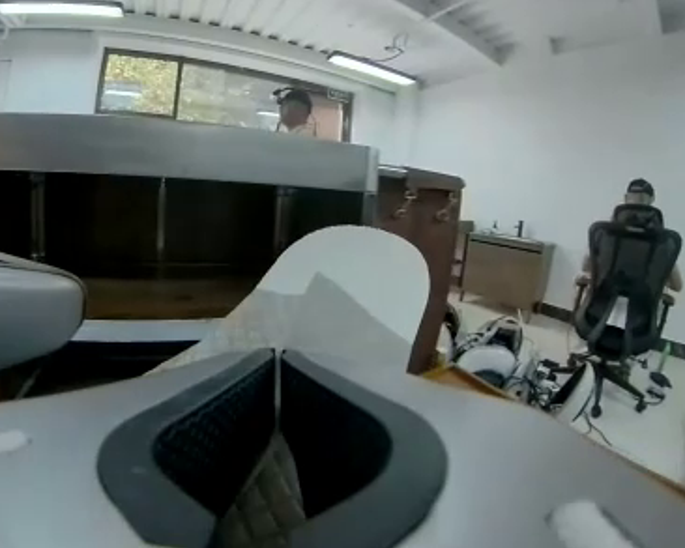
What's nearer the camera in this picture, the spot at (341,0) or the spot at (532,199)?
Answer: spot at (341,0)
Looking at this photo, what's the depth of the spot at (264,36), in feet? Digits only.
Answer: 8.0
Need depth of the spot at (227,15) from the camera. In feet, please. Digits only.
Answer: 6.4
